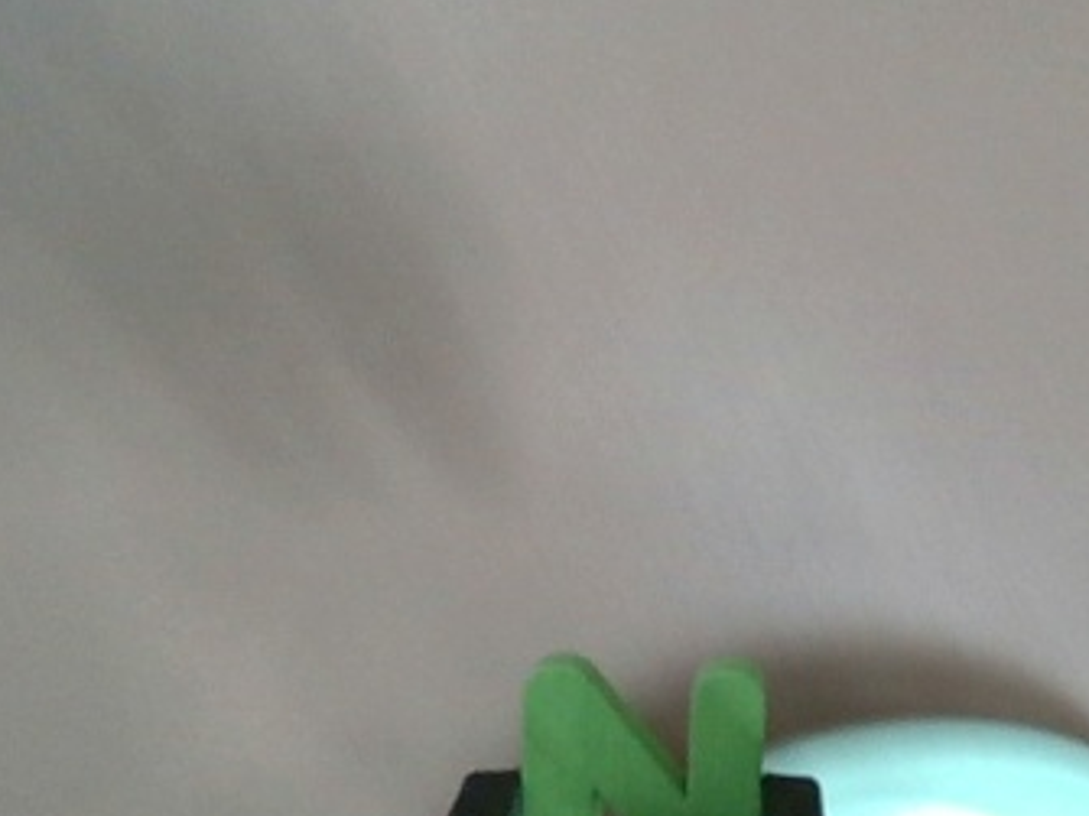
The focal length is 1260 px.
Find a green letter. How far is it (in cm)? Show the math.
Pixel: (590, 755)
Edges: (525, 784), (758, 792)
Size in the image = √((758 − 525)² + (792 − 784)²) = 233 px
True size ≈ 2.7 cm
Depth = focal length × true size / size in the image = 1260 × 2.7 / 233 = 14.6 cm
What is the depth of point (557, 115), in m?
0.233
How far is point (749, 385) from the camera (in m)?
0.251
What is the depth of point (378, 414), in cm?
23.7
